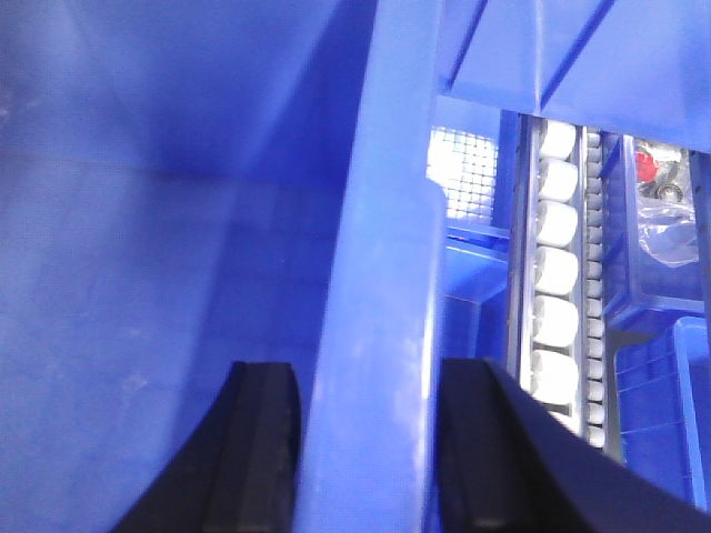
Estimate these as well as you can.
The blue bin seen at 378,245 is how far from the camera? Give it in cm. Answer: Approximately 11.7cm.
Looking at this photo, is point 268,225 farther from the camera than point 497,480? Answer yes or no. Answer: Yes.
Determine whether point 69,300 is located at a distance greater than 60cm from the camera. Answer yes or no. Answer: No.
Point 391,492 and point 32,422: which of them is farther from the lens? Answer: Point 32,422.
Looking at this photo, what's the depth of point 252,24? Give it in cm. Answer: Approximately 21.1cm.
Depth reading at point 154,425? Give it in cm. Answer: Approximately 25.7cm.
Based on this photo, what's the distance between point 154,425 and the blue bin seen at 378,245? Give it in cm. Answer: Approximately 19.0cm.
